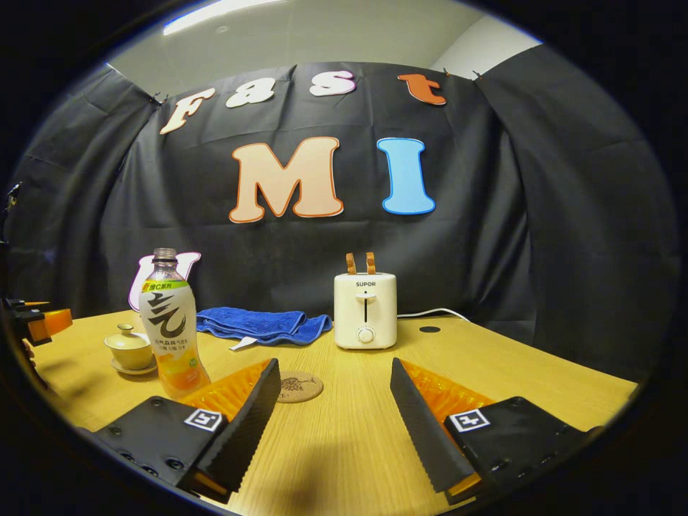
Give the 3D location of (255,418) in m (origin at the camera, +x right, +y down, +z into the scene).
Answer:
(-0.043, 0.088, 0.080)

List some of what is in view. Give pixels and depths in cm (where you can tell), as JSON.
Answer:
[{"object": "bottle", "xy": [169, 326], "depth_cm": 17.9}, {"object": "round brown coaster", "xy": [298, 387], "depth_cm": 28.9}, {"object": "teacup", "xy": [128, 348]}, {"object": "white toaster", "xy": [366, 309], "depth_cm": 45.5}, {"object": "folded blue towel", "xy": [264, 324], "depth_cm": 56.2}]

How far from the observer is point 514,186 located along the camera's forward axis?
652 mm

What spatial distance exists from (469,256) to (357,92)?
0.857m

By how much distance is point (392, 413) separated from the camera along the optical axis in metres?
0.220

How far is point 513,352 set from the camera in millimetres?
332

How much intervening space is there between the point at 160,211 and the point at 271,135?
0.616 metres

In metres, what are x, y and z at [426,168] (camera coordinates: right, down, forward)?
(0.284, -0.351, 0.709)

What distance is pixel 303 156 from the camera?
714 mm

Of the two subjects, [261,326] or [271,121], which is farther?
[271,121]

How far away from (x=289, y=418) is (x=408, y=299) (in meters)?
0.587

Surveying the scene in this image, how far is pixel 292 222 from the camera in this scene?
73.9 cm

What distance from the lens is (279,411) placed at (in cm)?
22.1

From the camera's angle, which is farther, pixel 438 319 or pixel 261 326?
pixel 438 319

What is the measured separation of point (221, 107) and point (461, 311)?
1.417 metres

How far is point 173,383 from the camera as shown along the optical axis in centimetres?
17.4

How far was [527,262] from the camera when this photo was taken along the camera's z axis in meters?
0.644

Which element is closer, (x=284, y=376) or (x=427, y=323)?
(x=284, y=376)
